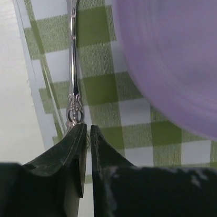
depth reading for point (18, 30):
14.8 centimetres
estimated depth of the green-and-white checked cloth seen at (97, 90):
16.7 centimetres
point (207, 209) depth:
3.1 centimetres
